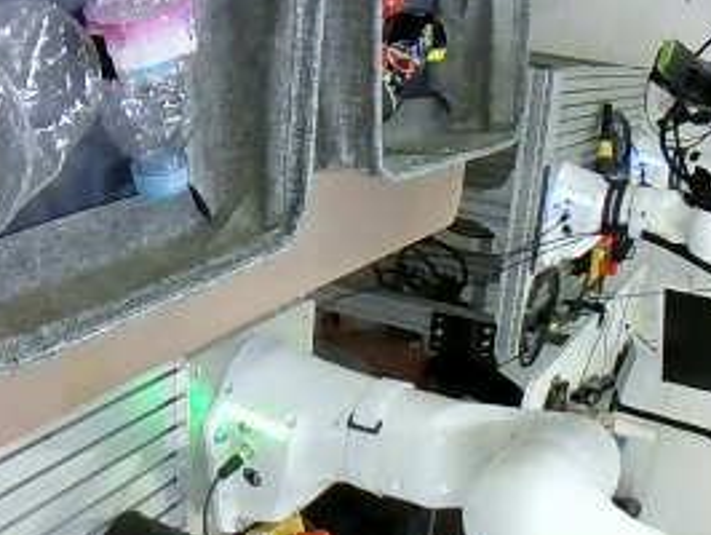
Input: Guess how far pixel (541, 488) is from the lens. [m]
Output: ~0.808 meters.
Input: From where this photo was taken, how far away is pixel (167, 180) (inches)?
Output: ~21.7 inches.
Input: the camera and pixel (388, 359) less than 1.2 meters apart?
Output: No.
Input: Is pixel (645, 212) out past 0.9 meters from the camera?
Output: Yes.
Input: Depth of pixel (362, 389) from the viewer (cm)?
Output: ~95.4 centimeters.
